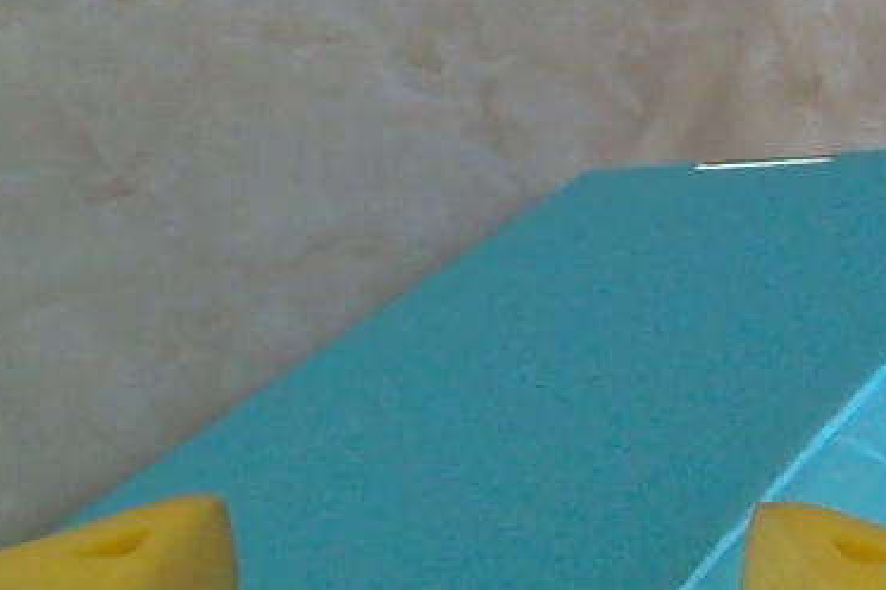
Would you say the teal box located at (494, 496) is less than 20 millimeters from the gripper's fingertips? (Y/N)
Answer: N
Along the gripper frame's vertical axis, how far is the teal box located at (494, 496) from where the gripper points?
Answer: down 26 millimeters
